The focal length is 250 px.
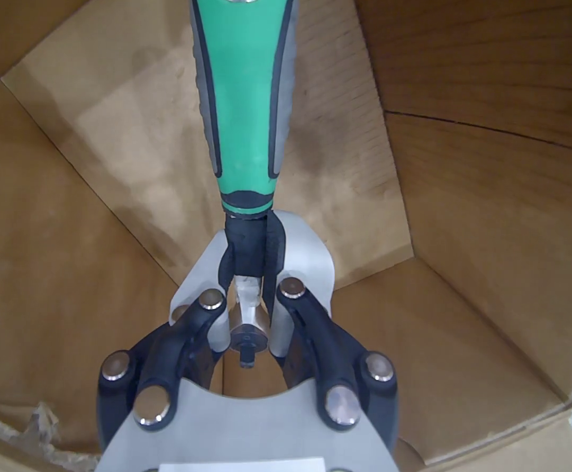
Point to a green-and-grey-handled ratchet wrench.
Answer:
(245, 98)

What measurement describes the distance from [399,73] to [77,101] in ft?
0.696

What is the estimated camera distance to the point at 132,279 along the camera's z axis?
18.9 cm

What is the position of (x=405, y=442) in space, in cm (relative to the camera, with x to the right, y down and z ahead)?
(7.1, 12.6, 16.4)

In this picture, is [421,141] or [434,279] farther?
[434,279]

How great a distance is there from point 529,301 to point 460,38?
138 millimetres

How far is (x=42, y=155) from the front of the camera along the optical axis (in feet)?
0.484

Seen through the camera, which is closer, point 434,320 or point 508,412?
point 508,412

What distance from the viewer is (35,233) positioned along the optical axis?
126 mm

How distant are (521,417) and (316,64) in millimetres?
248

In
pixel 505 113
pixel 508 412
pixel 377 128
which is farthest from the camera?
pixel 377 128

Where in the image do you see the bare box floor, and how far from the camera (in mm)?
[102, 114], 161 mm

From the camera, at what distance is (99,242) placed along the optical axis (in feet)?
0.560

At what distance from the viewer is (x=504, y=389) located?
165mm

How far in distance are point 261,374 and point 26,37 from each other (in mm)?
301

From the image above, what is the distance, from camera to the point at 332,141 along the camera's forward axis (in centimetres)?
20.4

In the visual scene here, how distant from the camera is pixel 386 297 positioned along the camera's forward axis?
246 mm

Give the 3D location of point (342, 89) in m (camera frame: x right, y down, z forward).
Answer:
(0.040, -0.104, 0.185)

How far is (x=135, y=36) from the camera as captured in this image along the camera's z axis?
14.3 centimetres
